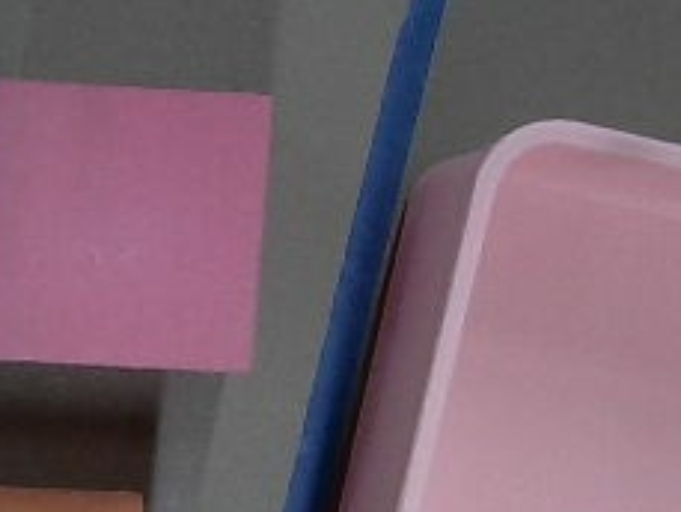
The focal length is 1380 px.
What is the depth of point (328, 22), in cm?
34.8
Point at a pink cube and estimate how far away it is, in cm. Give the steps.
Pixel: (126, 192)
Edges: (113, 364), (131, 90)
Span in the image = sqrt((131 - 113)**2 + (364 - 90)**2) = 275 px
Real span ~ 5.8 cm
Depth = focal length * real span / span in the image = 1380 * 5.8 / 275 = 29.1 cm
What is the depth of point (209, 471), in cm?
35.6
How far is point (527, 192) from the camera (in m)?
0.352
